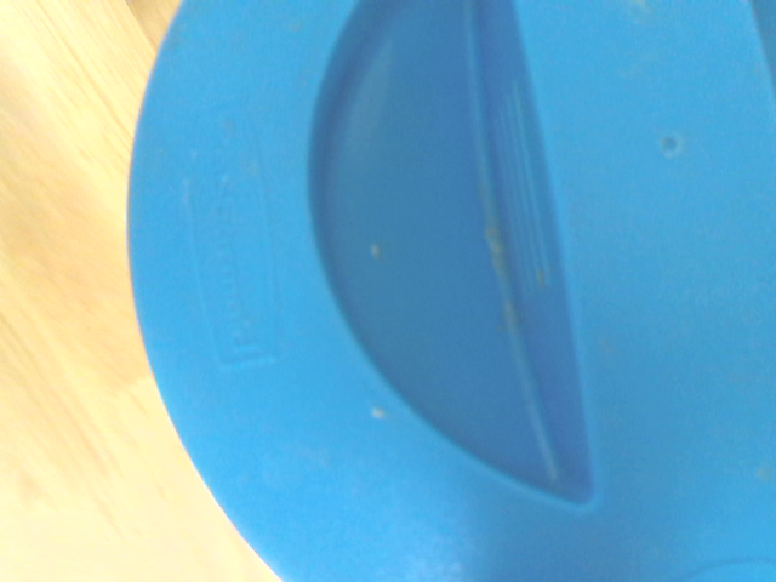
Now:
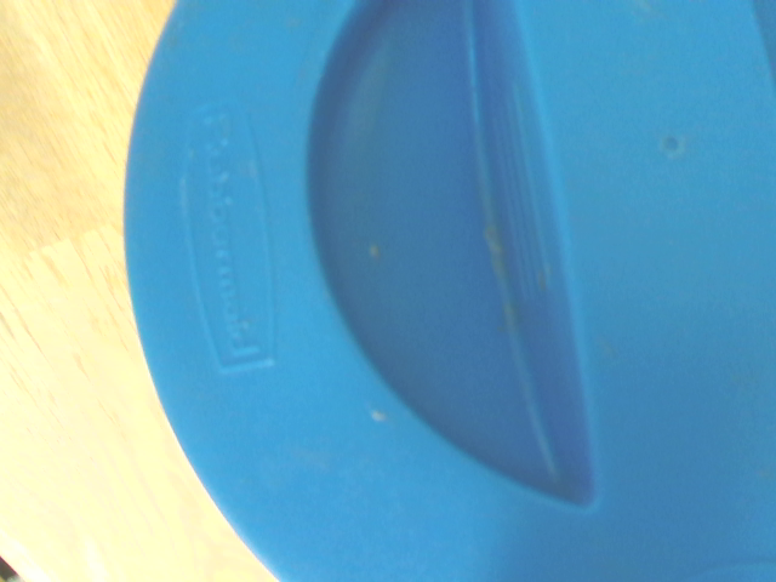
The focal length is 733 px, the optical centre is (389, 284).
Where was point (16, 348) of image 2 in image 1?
[108, 491]
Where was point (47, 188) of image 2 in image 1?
[132, 331]
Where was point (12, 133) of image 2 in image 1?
[102, 287]
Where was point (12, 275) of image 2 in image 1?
[104, 417]
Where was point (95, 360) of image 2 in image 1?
[178, 496]
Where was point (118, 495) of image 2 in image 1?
out of view
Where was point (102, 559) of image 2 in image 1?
out of view
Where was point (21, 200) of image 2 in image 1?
[110, 345]
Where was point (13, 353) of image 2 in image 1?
[106, 496]
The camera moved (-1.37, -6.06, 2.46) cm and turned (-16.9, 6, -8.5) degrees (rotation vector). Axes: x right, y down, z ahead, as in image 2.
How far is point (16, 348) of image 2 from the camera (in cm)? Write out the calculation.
Same point in image 1: (108, 491)
Lens distortion: small
With the camera's turn undone = (108, 491) rotated by (16.9, -6, 8.5) degrees = (14, 225)
Disparity in y = 225 - 348 = -123 px
Pixels from centre = 225 - 284 = -59 px
Depth = (focal length × move down - pixels from centre × move ahead) / disparity = (733 × (-6.06) - (-59) × 2.46) / (-123) = (-4441.98 - (-145.14)) / (-123) = -4296.84 / (-123) = 34.9 cm
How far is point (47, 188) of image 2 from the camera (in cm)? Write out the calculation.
Same point in image 1: (132, 331)
Lens distortion: small
With the camera's turn undone = (132, 331) rotated by (16.9, -6, 8.5) degrees = (44, 61)
Disparity in y = 61 - 188 = -127 px
Pixels from centre = 61 - 284 = -223 px
Depth = (focal length × move down - pixels from centre × move ahead) / disparity = (733 × (-6.06) - (-223) × 2.46) / (-127) = (-4441.98 - (-548.58)) / (-127) = -3893.4 / (-127) = 30.7 cm
